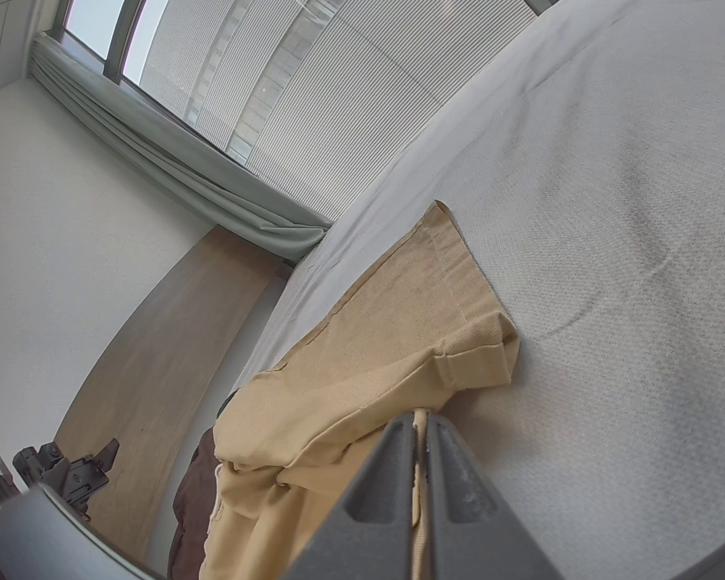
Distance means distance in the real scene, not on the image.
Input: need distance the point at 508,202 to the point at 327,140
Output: 1.137 m.
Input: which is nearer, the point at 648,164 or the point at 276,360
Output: The point at 648,164.
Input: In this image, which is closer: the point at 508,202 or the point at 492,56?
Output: The point at 508,202.
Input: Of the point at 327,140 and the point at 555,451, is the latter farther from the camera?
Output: Nope.
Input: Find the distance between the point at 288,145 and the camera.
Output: 1.160 m.
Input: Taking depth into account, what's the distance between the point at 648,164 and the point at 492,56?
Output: 1.054 m.
